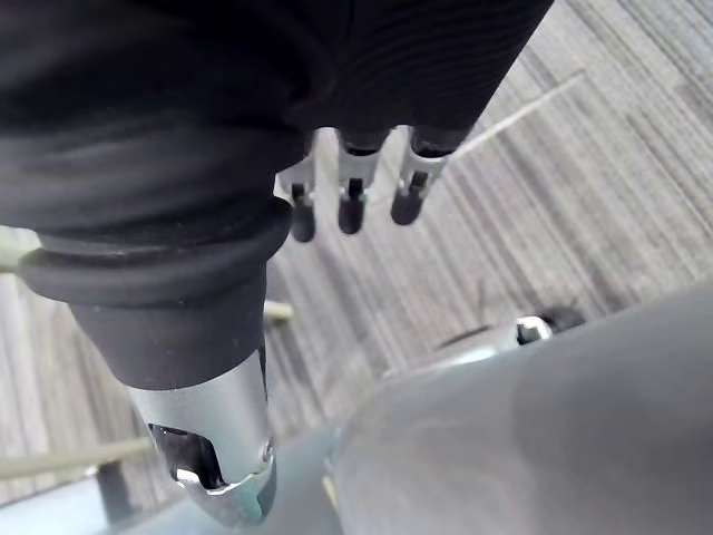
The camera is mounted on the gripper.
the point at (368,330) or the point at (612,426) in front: the point at (612,426)
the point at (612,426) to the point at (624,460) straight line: 0.013 m
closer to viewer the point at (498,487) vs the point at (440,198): the point at (498,487)
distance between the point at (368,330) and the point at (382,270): 0.098 m
